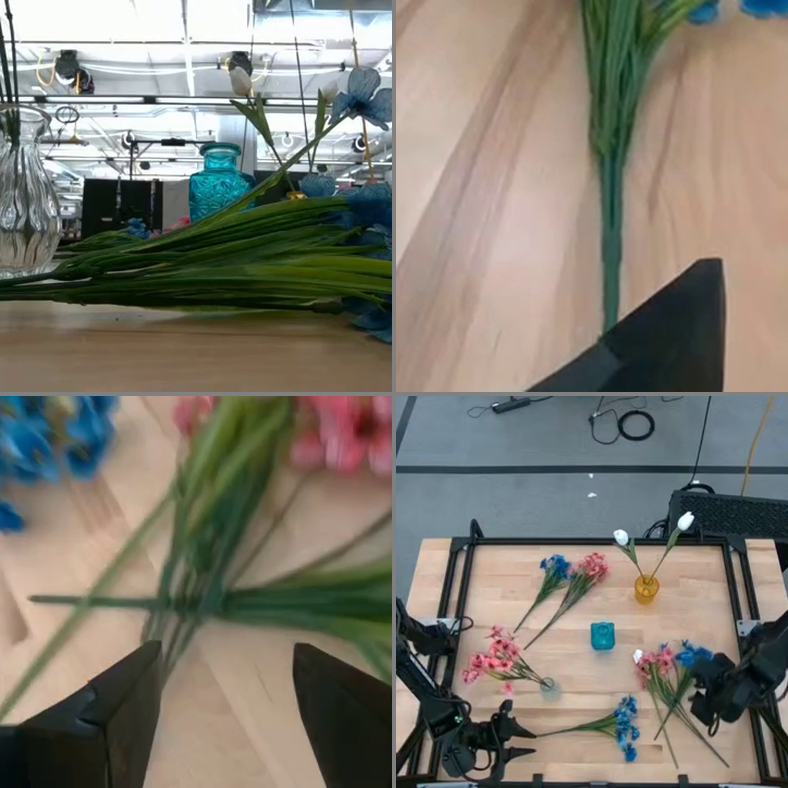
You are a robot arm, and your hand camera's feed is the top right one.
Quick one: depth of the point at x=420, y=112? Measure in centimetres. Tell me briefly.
25.4 centimetres, roughly.
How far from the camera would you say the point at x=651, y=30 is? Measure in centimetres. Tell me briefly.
It's 27.2 centimetres away.
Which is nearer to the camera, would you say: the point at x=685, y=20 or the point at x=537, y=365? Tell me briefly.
The point at x=537, y=365, I think.
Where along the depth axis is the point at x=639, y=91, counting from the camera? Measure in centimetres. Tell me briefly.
Depth: 25.8 centimetres.
